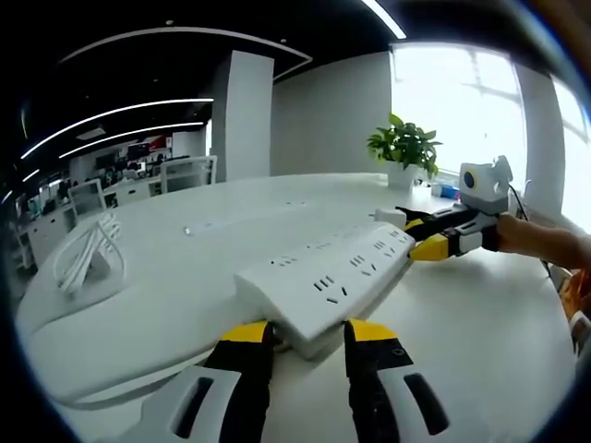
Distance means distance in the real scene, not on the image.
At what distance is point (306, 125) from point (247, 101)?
0.995m

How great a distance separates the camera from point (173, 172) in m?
1.138

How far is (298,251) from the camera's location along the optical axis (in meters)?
0.163

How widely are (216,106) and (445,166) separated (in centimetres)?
309.2

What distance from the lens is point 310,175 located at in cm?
101.5

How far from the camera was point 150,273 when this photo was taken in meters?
0.173

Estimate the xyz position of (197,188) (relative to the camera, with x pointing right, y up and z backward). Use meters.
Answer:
(-0.425, 0.172, -0.682)

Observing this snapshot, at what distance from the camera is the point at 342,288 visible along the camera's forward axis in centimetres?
13.2

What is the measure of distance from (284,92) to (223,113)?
1.332 metres

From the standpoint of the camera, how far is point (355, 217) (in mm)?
378

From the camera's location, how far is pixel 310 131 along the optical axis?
2709 mm

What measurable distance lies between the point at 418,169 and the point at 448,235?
74.2 cm

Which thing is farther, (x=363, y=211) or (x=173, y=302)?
(x=363, y=211)

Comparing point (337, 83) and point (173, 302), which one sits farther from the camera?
point (337, 83)

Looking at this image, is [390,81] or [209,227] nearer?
[209,227]

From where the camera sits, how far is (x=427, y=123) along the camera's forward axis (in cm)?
163.8

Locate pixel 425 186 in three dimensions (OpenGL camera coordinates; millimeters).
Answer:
(745, 279, -1020)
